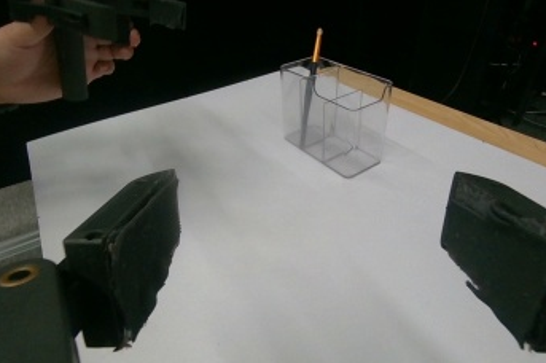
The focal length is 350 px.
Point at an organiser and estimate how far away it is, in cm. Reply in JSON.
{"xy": [335, 117], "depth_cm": 37.3}
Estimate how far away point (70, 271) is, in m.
0.064
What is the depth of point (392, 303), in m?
0.267
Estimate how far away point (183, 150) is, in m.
0.472
